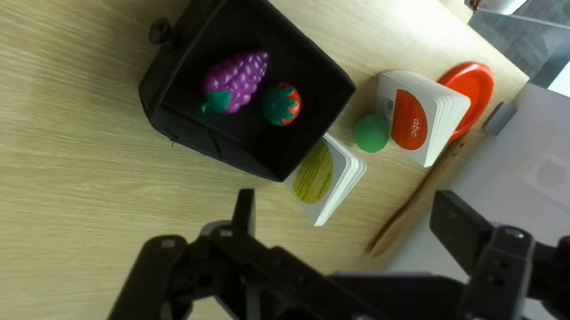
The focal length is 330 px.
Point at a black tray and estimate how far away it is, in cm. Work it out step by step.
Location: (224, 28)
Edge pixels: (168, 34), (317, 139)
Apparent size = √((317 − 168)² + (139 − 34)²) = 182 px
Physical size ≈ 18.4 cm
Distance = focal length × physical size ÷ apparent size = 330 × 18.4 ÷ 182 = 33.4 cm
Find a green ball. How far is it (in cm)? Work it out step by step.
Location: (371, 134)
Edge pixels: (369, 115), (372, 152)
Apparent size = √((372 − 369)² + (152 − 115)²) = 37 px
Physical size ≈ 5.1 cm
Distance = focal length × physical size ÷ apparent size = 330 × 5.1 ÷ 37 = 45.5 cm
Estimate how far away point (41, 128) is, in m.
0.303
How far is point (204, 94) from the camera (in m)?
0.306
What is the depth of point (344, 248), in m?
0.644
